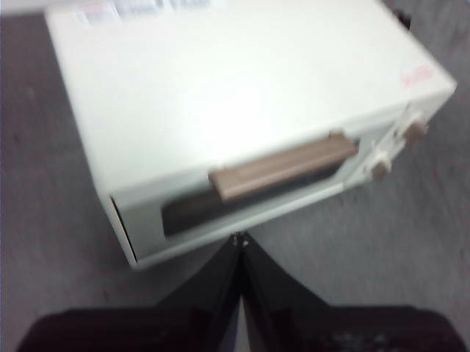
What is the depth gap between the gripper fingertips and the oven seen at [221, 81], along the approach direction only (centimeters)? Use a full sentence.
Counting only the direction the gripper points, the oven seen at [221, 81] is ahead of the jaw tips by 20.8 cm.
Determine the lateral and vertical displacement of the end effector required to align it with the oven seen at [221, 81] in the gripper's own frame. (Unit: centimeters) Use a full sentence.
The gripper is lined up with the oven seen at [221, 81] once it moves 1.8 cm left and 4.6 cm up.
